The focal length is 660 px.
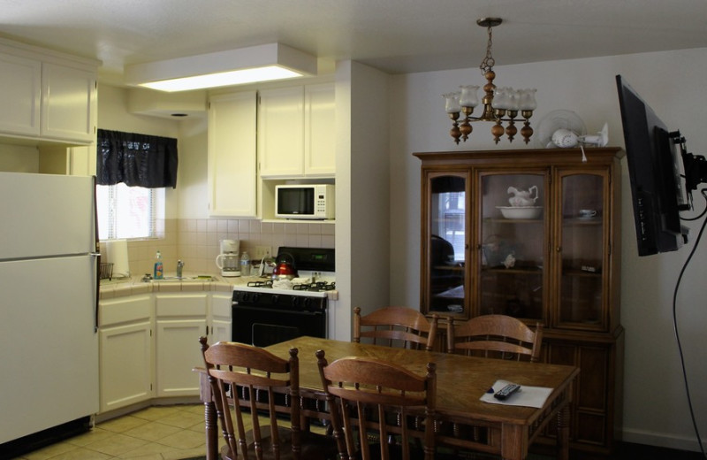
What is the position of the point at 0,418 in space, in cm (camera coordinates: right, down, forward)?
(-194, 104, 363)

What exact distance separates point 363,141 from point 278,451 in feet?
8.07

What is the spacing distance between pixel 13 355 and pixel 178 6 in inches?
83.7

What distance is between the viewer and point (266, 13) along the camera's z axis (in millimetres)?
3270

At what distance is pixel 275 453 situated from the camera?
2.46m

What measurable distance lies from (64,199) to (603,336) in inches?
128

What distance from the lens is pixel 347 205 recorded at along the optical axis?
4281mm

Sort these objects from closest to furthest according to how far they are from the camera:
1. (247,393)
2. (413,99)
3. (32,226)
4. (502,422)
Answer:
(502,422) < (247,393) < (32,226) < (413,99)

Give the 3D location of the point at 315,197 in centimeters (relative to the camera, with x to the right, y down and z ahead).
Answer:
(-27, -23, 461)

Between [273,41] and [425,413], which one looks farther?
[273,41]

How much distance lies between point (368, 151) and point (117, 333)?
2.06 meters

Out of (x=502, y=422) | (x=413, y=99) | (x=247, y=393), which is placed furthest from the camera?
(x=413, y=99)

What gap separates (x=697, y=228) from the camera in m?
3.92

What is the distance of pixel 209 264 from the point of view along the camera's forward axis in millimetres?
5535

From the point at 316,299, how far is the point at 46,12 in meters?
2.27

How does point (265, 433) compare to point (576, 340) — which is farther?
point (576, 340)

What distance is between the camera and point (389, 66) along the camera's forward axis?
4.48 m

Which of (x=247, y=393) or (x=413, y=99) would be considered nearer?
(x=247, y=393)

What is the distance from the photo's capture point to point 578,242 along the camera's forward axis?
3904mm

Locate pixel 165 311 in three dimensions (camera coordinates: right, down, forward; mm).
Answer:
(-1314, 572, 4617)

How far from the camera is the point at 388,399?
218 centimetres

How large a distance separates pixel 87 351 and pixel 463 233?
2.47 metres

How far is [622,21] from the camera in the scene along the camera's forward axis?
3.36m
